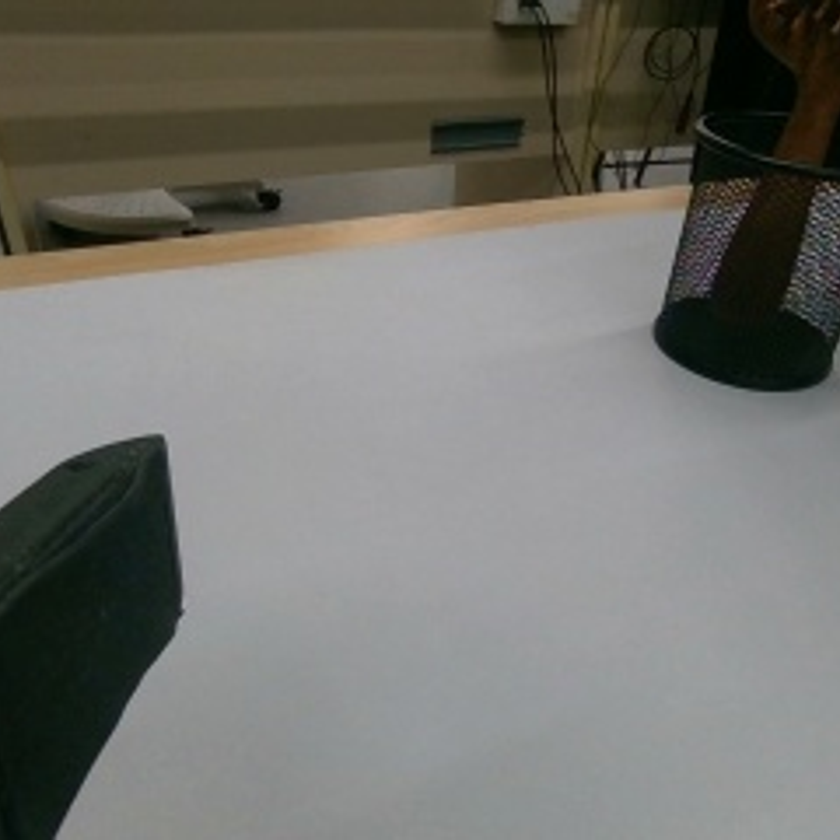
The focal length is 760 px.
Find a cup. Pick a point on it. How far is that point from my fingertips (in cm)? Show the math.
Where the fingertips would meet: pixel (511, 463), depth ≈ 11.2 cm
Cup: pixel (782, 218), depth ≈ 29.3 cm
Ahead = object depth − fingertip depth = 29.3 − 11.2 = 18.1 cm
Right of the fingertips ≈ 12.3 cm
Down from the fingertips ≈ -8.4 cm
Distance = √(ahead² + right² + down²) = √(18.1² + 12.3² + (-8.4)²) = 23.4 cm
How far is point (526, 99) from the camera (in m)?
1.547
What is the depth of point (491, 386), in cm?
31.9
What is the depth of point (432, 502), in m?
0.256
